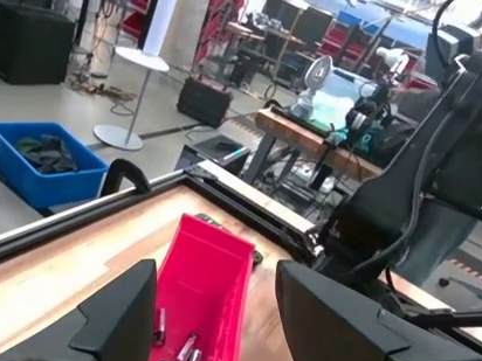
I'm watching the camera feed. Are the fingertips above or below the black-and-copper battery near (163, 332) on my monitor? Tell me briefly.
In the picture, the fingertips are above the black-and-copper battery near (163, 332).
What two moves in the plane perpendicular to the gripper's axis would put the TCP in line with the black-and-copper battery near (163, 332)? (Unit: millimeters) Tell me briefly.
The gripper should go 39 millimeters left and 223 millimeters down.
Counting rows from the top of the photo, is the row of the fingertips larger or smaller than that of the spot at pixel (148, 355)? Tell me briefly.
The row number is smaller for the fingertips.
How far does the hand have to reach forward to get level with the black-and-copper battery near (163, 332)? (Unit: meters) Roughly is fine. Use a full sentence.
Moving straight along its axis, the tool tip reaches the level of the black-and-copper battery near (163, 332) after 0.27 meters.
